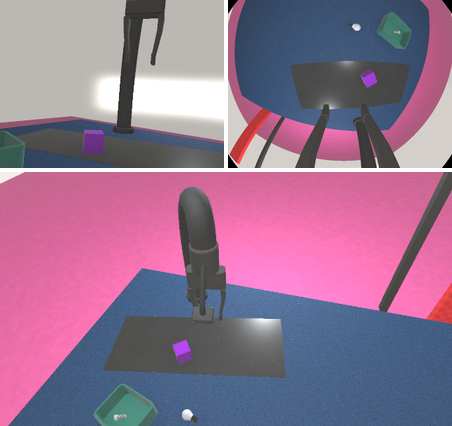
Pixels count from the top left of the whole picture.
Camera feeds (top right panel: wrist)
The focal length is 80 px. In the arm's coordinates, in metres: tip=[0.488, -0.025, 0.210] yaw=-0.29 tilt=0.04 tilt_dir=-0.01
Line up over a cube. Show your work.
Cube: at (368, 78)
Spot straight below the gripper: (340, 72)
Offset right in the picture ≈ 0.112 m
Offset up in the picture ≈ -0.009 m
Picture right, in the arm's axes = (cos(yaw), sin(yaw)) = (cos(-0.29), sin(-0.29)) = (0.958, -0.286)
Picture up, in the arm's axes = (-sin(yaw), cos(yaw)) = (0.286, 0.958)
Move = offset right · picture right + offset up · picture up = 0.112 · (0.958, -0.286) + (-0.009) · (0.286, 0.958) = (0.105, -0.041) m
New position = tip + move = (0.488, -0.025) + (0.105, -0.041) = (0.593, -0.066) m
Length of the move = √(0.105² + (-0.041)²) = 0.113 m
Lined up already (within 0.02 m)? 0.113 ≥ 0.02, so no
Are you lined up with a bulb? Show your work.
Bulb: at (355, 26)
Spot straight below the gripper: (340, 72)
Offset right in the picture ≈ 0.058 m
Offset up in the picture ≈ 0.198 m
Picture right, in the arm's axes = (cos(yaw), sin(yaw)) = (cos(-0.29), sin(-0.29)) = (0.958, -0.286)
Picture up, in the arm's axes = (-sin(yaw), cos(yaw)) = (0.286, 0.958)
Move = offset right · picture right + offset up · picture up = 0.058 · (0.958, -0.286) + 0.198 · (0.286, 0.958) = (0.112, 0.173) m
New position = tip + move = (0.488, -0.025) + (0.112, 0.173) = (0.600, 0.148) m
Length of the move = √(0.112² + 0.173²) = 0.206 m
Lined up (within 0.02 m)? 0.206 ≥ 0.02, so no
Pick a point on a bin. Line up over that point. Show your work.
Bin: at (392, 27)
Spot straight below the gripper: (340, 72)
Offset right in the picture ≈ 0.254 m
Offset up in the picture ≈ 0.237 m
Picture right, in the arm's axes = (cos(yaw), sin(yaw)) = (cos(-0.29), sin(-0.29)) = (0.958, -0.286)
Picture up, in the arm's axes = (-sin(yaw), cos(yaw)) = (0.286, 0.958)
Move = offset right · picture right + offset up · picture up = 0.254 · (0.958, -0.286) + 0.237 · (0.286, 0.958) = (0.311, 0.154) m
New position = tip + move = (0.488, -0.025) + (0.311, 0.154) = (0.799, 0.129) m
Length of the move = √(0.311² + 0.154²) = 0.347 m
Lined up already (within 0.02 m)? 0.347 ≥ 0.02, so no
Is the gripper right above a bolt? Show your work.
Bolt: at (397, 31)
Spot straight below the gripper: (340, 72)
Offset right in the picture ≈ 0.275 m
Offset up in the picture ≈ 0.215 m
Picture right, in the arm's axes = (cos(yaw), sin(yaw)) = (cos(-0.29), sin(-0.29)) = (0.958, -0.286)
Picture up, in the arm's axes = (-sin(yaw), cos(yaw)) = (0.286, 0.958)
Move = offset right · picture right + offset up · picture up = 0.275 · (0.958, -0.286) + 0.215 · (0.286, 0.958) = (0.325, 0.127) m
New position = tip + move = (0.488, -0.025) + (0.325, 0.127) = (0.813, 0.102) m
Length of the move = √(0.325² + 0.127²) = 0.349 m
Lined up (within 0.02 m)? 0.349 ≥ 0.02, so no
